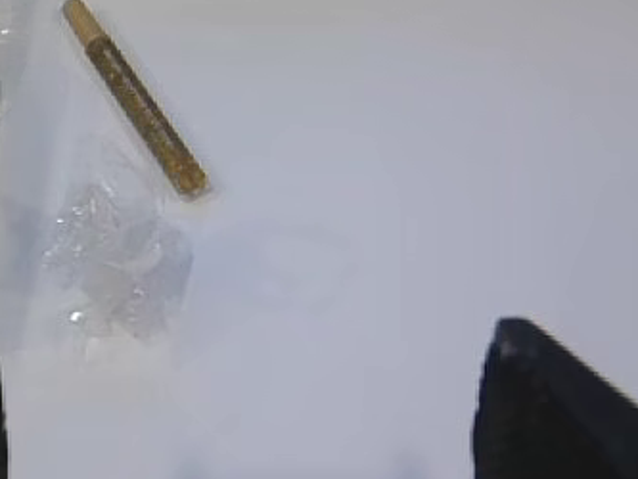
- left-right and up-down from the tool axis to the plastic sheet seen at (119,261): 4.4cm left; 12.5cm down.
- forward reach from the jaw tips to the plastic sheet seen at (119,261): 23.0cm.
